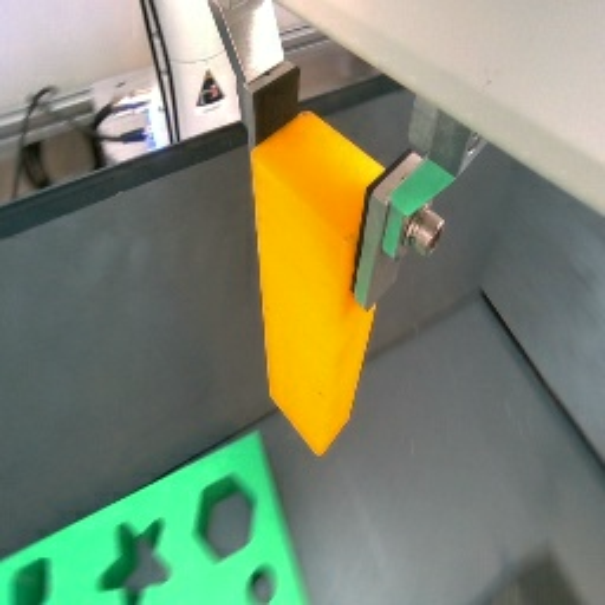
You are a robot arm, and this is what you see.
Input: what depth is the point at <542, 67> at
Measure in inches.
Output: ~2.2 inches
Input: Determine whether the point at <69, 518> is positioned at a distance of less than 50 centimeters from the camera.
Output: yes
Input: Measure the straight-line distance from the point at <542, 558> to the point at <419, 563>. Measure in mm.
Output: ~106 millimeters
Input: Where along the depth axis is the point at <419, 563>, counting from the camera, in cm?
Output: ~35.1 centimeters
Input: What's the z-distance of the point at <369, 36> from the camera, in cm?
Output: ~7.7 centimeters
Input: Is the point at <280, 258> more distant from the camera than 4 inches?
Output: yes
